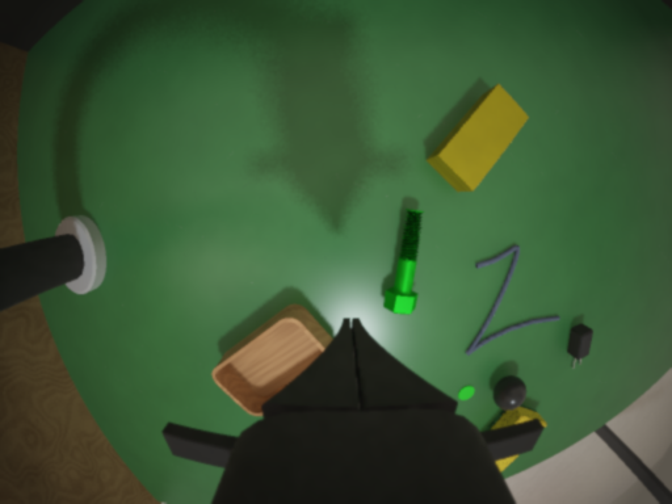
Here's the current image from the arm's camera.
please estimate depth for the block at (478,139)
[1] 191 millimeters [2] 94 millimeters [3] 388 millimeters [4] 789 millimeters
[1]

Is the bolt at (406,269) or is the coin at (466,393) the farther one from the camera?
[1] the coin [2] the bolt
[1]

Estimate the true distance between the block at (478,139) and the bolt at (406,269).
[1] 47 millimeters [2] 120 millimeters [3] 30 millimeters [4] 75 millimeters
[2]

